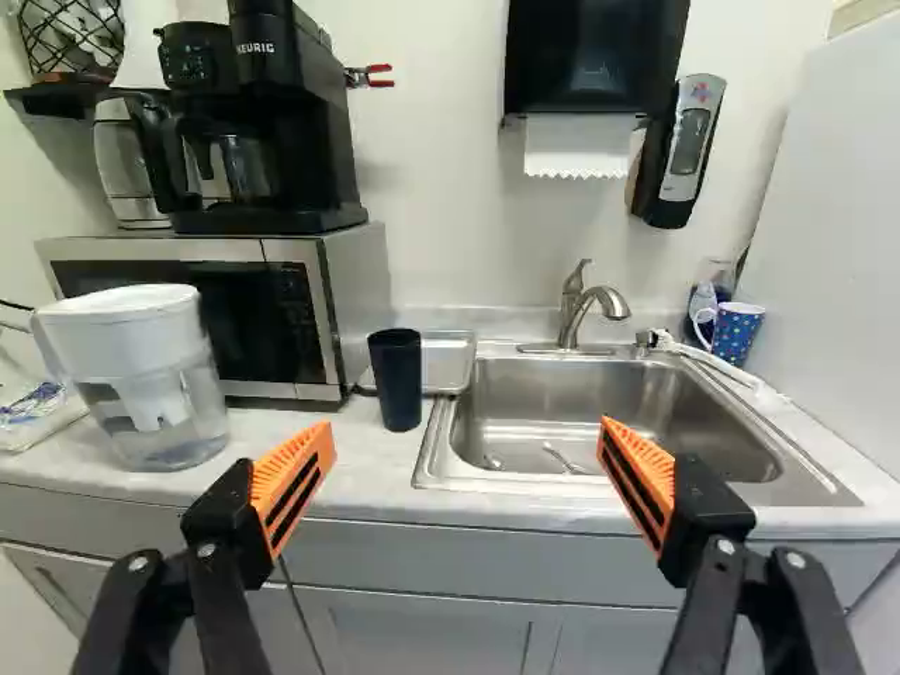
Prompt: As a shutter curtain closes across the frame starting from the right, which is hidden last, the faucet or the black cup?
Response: the black cup

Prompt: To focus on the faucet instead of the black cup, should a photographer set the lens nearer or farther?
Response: farther

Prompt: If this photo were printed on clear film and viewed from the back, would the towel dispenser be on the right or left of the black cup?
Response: left

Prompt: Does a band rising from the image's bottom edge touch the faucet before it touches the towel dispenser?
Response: yes

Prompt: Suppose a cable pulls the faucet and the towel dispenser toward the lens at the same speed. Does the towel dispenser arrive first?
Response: yes

